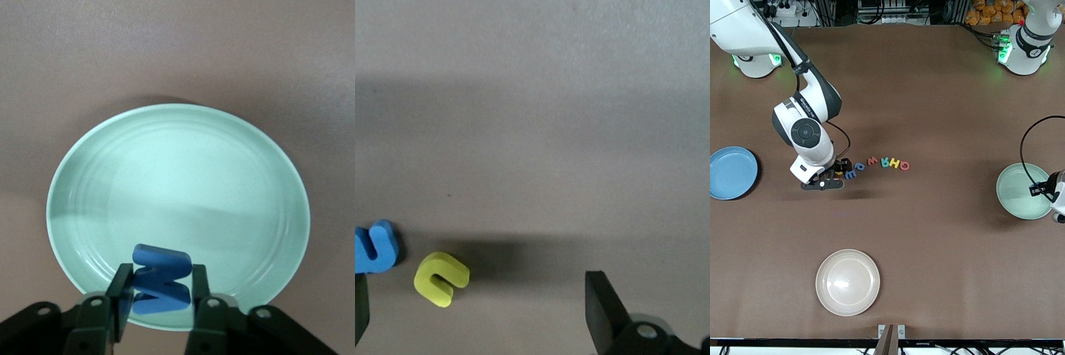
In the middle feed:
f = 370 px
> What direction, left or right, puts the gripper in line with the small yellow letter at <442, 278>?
Left
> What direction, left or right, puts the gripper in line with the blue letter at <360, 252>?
Left
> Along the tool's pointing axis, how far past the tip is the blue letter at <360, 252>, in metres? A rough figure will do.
0.02 m
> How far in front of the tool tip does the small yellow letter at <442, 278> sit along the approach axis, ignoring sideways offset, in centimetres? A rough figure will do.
3 cm
